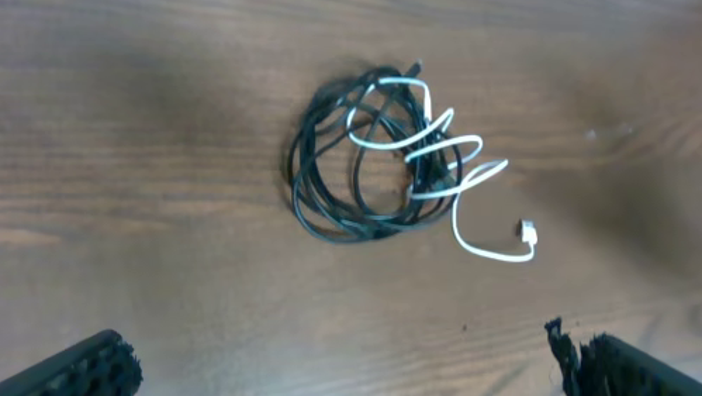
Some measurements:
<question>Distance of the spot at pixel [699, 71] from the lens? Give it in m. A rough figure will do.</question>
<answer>About 0.67m from the camera.</answer>
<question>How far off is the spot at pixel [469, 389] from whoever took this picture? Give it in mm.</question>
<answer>400mm from the camera.</answer>
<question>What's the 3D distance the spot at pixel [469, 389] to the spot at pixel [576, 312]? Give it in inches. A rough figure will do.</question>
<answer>Looks like 6in.</answer>
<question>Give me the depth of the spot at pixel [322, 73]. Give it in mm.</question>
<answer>Estimated at 445mm.</answer>
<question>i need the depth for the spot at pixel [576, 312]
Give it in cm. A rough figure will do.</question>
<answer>About 46cm.</answer>
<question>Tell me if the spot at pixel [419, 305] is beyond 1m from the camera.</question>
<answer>No</answer>
